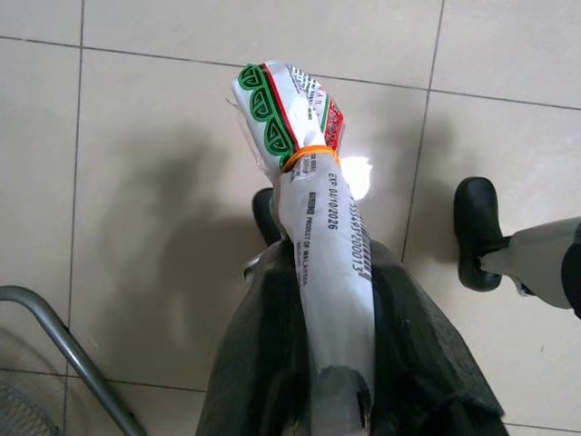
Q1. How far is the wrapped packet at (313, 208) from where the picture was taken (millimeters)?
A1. 78 mm

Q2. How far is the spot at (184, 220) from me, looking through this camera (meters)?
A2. 0.629 m

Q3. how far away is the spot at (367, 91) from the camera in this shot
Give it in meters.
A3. 0.608 m

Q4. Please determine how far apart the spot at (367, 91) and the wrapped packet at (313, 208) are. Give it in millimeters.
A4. 583 mm

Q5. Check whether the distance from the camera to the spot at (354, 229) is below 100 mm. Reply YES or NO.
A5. YES

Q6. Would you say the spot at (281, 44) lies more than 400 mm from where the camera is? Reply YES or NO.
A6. YES

